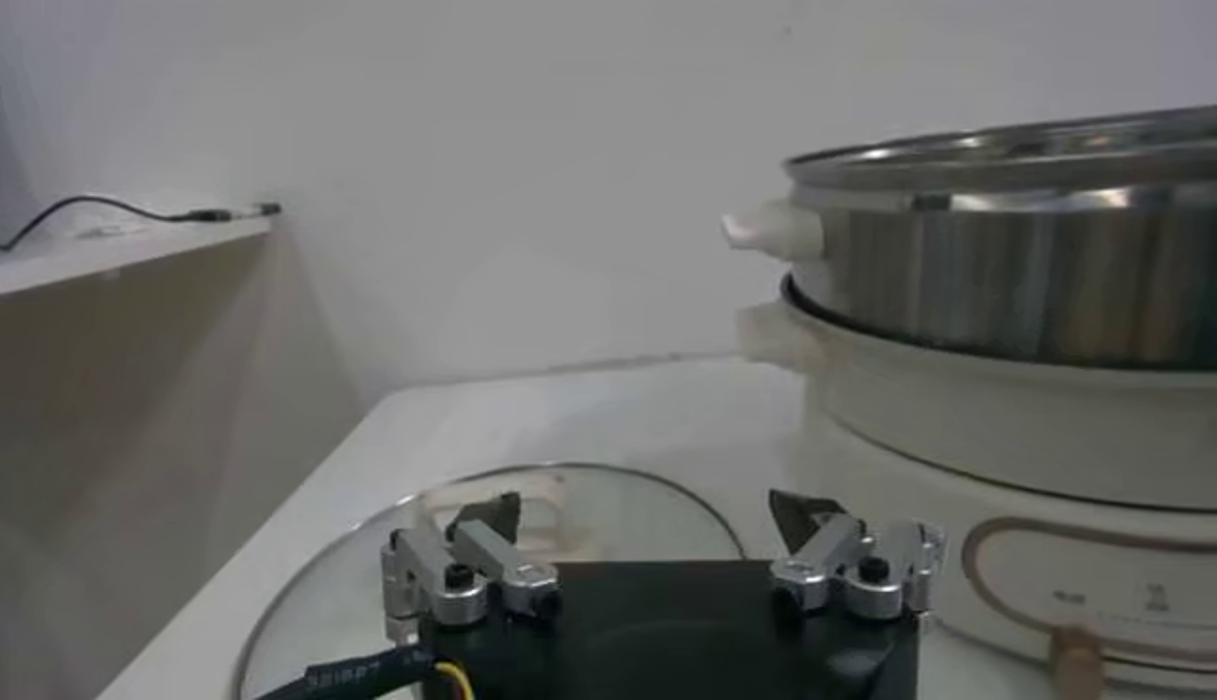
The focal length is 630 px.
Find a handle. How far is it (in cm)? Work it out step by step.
Pixel: (780, 229)
Endpoints: (723, 231), (822, 231)
Size in the image = 822 − 723 = 99 px
True size ≈ 4.9 cm
Distance from the camera = focal length × true size / size in the image = 630 × 4.9 / 99 = 31.2 cm
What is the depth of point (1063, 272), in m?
0.213
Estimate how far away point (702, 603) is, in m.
0.152
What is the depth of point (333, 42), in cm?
61.8
